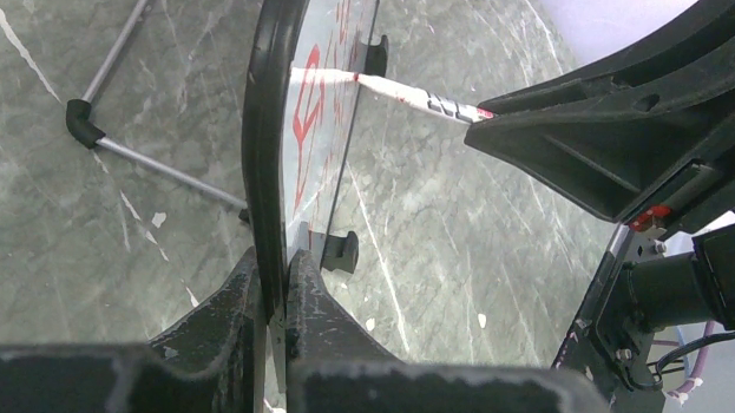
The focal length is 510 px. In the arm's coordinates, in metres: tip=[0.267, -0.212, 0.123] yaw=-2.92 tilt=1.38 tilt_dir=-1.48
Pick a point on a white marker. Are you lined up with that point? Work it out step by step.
White marker: at (417, 97)
Spot straight below the gripper: (156, 328)
Gap right in the picture ≈ 0.088 m
Gap up in the picture ≈ 0.108 m
Picture right, in the arm's axes = (cos(yaw), sin(yaw)) = (cos(-2.92), sin(-2.92)) = (-0.976, -0.220)
Picture up, in the arm's axes = (-sin(yaw), cos(yaw)) = (0.220, -0.976)
Move = gap right × picture right + gap up × picture up = 0.088 × (-0.976, -0.220) + 0.108 × (0.220, -0.976) = (-0.062, -0.125) m
Target = tip + move = (0.267, -0.212) + (-0.062, -0.125) = (0.205, -0.337) m
Distance to move = √((-0.062)² + (-0.125)²) = 0.140 m
Lined up (within 0.02 m)? 0.140 ≥ 0.02, so no
